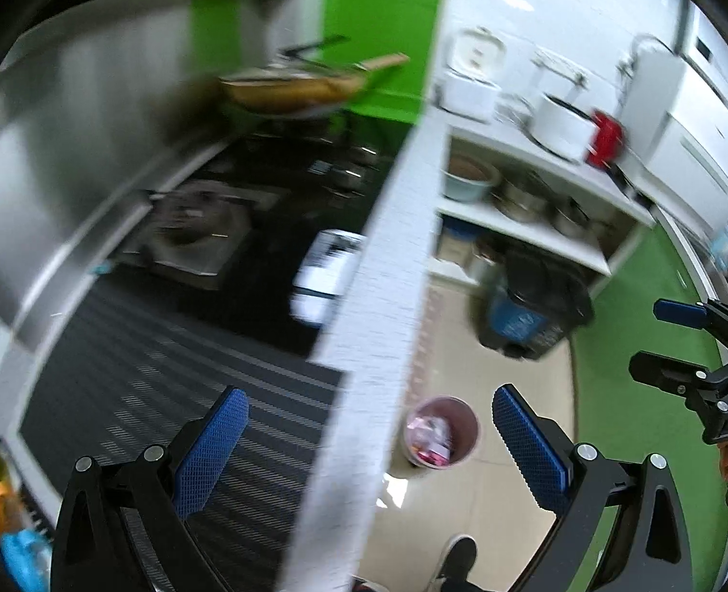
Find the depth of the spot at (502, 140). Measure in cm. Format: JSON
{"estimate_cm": 75.8}
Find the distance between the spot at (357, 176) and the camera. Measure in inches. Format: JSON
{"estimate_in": 17.7}
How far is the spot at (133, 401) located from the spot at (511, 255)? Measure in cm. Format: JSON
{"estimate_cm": 118.9}
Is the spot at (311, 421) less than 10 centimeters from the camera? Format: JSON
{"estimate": false}
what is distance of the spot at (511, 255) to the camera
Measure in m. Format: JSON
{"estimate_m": 1.044}
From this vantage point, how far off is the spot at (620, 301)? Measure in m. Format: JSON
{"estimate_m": 0.886}
